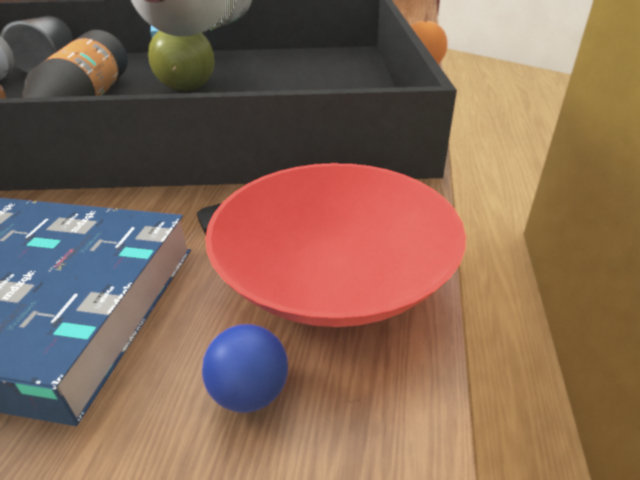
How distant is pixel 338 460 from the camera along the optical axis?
0.672 ft

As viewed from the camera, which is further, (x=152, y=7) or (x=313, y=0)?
(x=313, y=0)

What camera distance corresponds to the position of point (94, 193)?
1.273 feet

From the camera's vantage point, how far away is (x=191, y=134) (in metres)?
0.368

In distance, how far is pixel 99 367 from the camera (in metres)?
0.236

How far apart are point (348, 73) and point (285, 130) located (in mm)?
281

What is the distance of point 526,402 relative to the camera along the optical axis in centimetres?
93.5

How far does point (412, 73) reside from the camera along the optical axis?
463 mm

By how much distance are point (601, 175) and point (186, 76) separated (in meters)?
0.765

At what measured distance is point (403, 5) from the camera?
0.946 metres

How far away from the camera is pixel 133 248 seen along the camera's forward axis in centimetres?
27.9

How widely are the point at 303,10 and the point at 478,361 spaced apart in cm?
77.4

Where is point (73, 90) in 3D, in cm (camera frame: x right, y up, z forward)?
(-24.5, 14.8, 46.7)

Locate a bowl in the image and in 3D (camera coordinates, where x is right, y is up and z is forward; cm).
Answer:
[335, 243], at (1.1, -0.2, 32.1)

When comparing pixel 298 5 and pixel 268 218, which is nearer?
pixel 268 218

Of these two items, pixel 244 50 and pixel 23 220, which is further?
pixel 244 50

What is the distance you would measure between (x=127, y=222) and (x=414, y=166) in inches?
8.86

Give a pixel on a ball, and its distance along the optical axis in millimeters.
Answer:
(245, 368), 202 millimeters

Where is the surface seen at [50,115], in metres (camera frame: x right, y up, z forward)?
(-0.204, 0.094, 0.356)
